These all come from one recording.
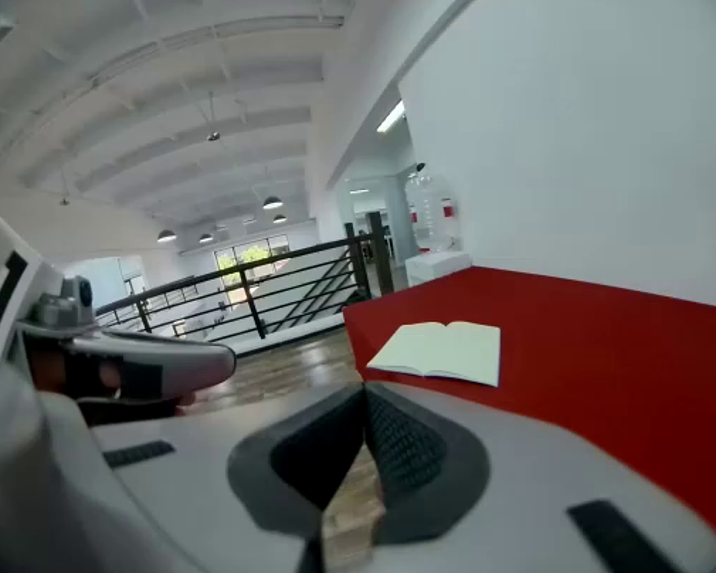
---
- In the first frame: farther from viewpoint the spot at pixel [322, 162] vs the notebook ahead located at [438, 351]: the spot at pixel [322, 162]
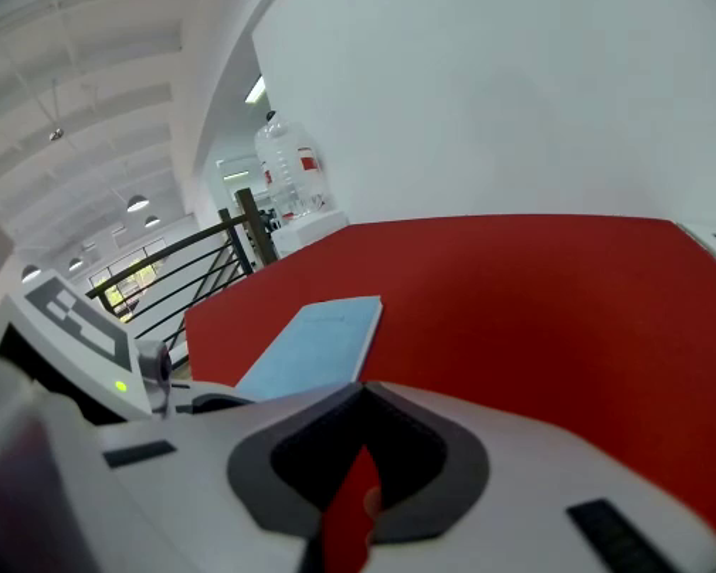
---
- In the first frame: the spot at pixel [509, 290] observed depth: 0.73 m
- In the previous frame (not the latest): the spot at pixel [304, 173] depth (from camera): 6.15 m
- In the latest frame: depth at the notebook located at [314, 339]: 0.29 m
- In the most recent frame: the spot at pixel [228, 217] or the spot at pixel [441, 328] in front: the spot at pixel [441, 328]
